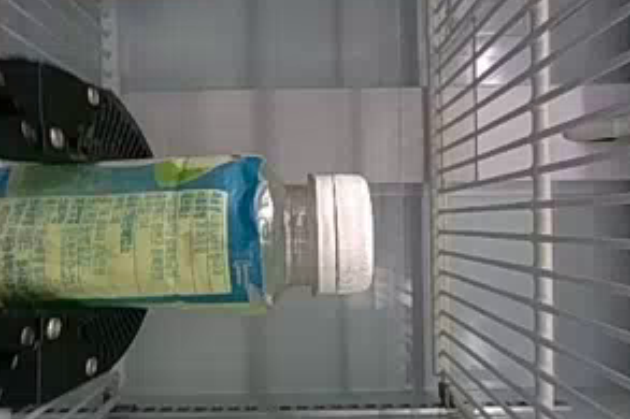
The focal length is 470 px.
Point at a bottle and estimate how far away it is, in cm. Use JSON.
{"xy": [177, 233], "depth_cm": 13.0}
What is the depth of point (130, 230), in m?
0.13
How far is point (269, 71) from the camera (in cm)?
42.4
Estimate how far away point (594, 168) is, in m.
0.41
